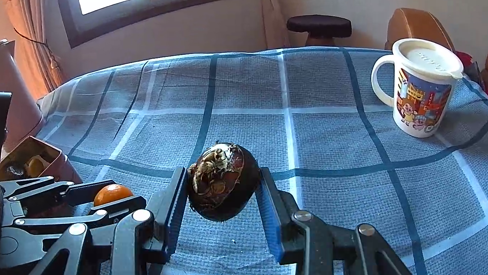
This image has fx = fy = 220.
For my lab report, what is the width of the dark round fruit @ (x=224, y=177) in cm? Answer in JSON. Answer: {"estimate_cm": 4.1}
camera to the dark round fruit @ (x=224, y=177) distance pls
(Unit: cm) Answer in JSON. Answer: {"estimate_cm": 10.2}
